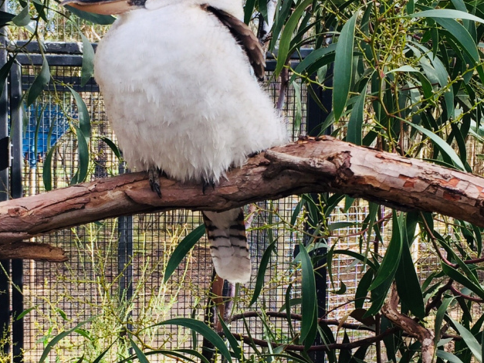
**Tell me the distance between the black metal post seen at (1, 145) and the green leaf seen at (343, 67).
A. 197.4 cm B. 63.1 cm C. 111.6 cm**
B

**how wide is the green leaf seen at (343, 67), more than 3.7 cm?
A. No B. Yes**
A

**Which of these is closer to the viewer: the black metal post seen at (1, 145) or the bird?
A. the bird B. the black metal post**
A

